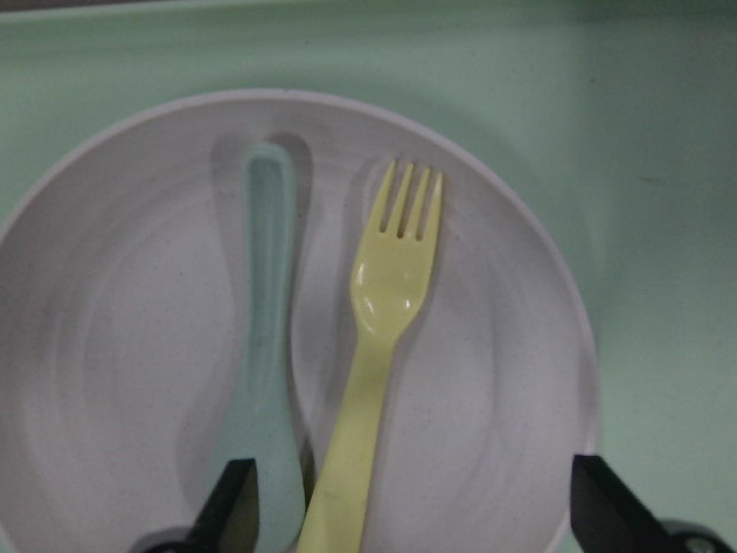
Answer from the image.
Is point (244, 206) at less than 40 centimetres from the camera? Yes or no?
yes
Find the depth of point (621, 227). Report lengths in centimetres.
18.7
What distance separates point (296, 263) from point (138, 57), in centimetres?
8.4
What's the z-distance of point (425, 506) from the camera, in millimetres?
201
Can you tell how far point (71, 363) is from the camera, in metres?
0.185
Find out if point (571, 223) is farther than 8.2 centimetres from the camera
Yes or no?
yes
